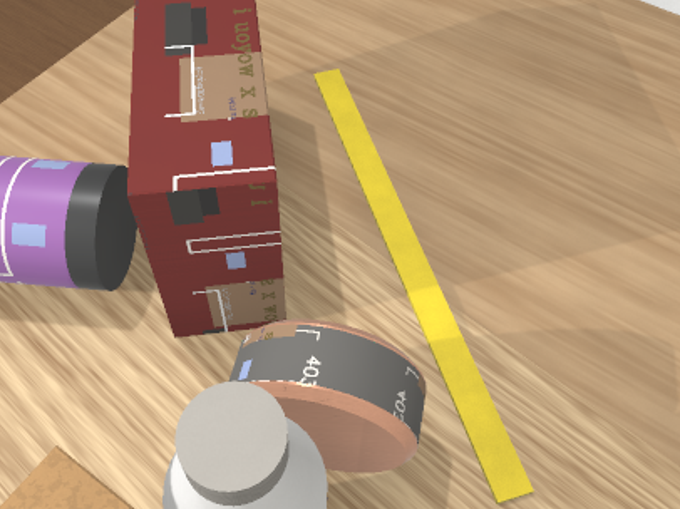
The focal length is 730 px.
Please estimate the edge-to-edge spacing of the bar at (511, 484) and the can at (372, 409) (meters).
0.03

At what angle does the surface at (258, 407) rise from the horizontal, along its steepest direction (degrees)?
0

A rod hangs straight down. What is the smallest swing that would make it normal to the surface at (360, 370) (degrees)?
20

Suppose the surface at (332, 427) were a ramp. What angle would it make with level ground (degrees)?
90

